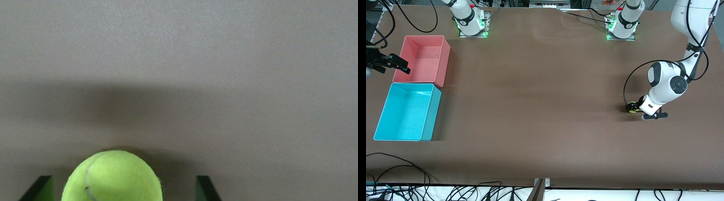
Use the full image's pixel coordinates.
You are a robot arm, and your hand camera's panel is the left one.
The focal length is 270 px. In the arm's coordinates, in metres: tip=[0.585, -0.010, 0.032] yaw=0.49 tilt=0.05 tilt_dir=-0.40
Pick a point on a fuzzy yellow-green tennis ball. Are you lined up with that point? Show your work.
Fuzzy yellow-green tennis ball: at (111, 197)
Where the gripper would land: (124, 182)
Offset right in the picture ≈ -0.007 m
Offset up in the picture ≈ -0.001 m
Picture right, in the arm's axes = (cos(yaw), sin(yaw)) = (cos(0.49), sin(0.49)) = (0.882, 0.471)
Picture up, in the arm's axes = (-sin(yaw), cos(yaw)) = (-0.471, 0.882)
Move = offset right × picture right + offset up × picture up = -0.007 × (0.882, 0.471) + (-0.001) × (-0.471, 0.882) = (-0.006, -0.004) m
Target = tip + move = (0.585, -0.010) + (-0.006, -0.004) = (0.579, -0.014) m
Length of the move = √((-0.006)² + (-0.004)²) = 0.007 m
Lined up (within 0.02 m)? 0.007 < 0.02, so yes
